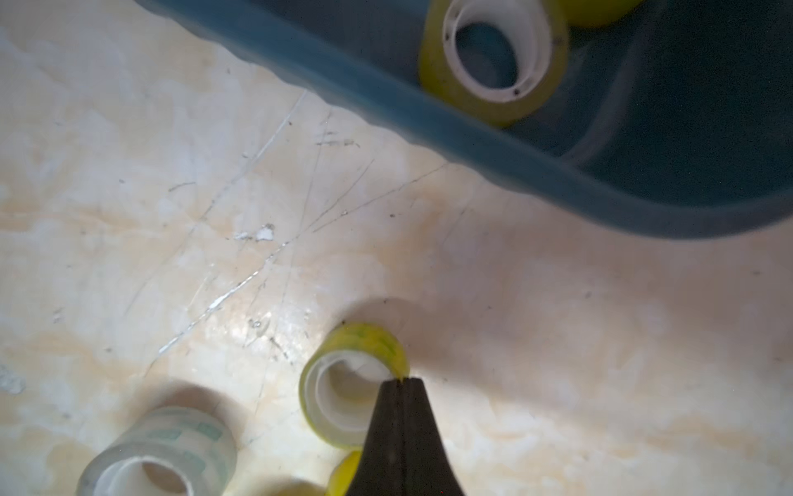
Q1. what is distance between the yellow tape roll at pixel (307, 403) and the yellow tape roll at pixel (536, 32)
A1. 0.149 metres.

